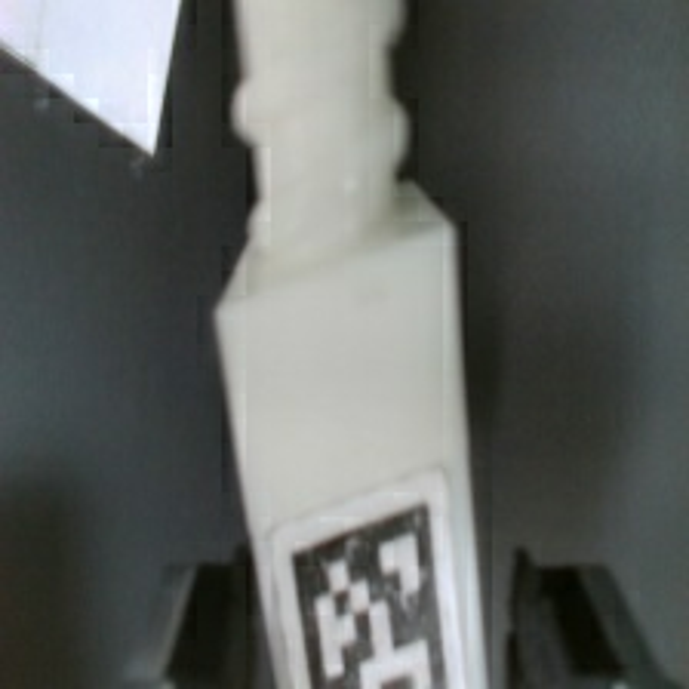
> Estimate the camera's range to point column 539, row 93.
125 millimeters.
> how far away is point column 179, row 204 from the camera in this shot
119 millimeters.
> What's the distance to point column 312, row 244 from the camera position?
93 millimeters.
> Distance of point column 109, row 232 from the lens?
119 millimeters.
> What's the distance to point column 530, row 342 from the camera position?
136 millimeters.
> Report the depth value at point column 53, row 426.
125 millimeters.
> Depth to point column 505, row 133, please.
126 millimeters.
